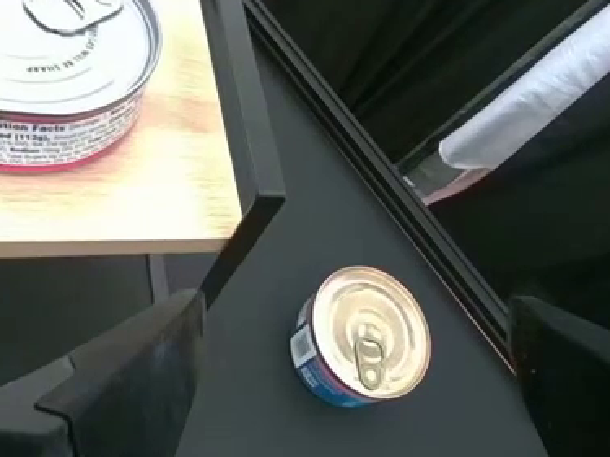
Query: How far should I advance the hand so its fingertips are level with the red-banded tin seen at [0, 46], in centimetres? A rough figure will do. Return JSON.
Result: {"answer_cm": 7}
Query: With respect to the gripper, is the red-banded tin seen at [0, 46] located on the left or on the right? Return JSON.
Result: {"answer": "left"}
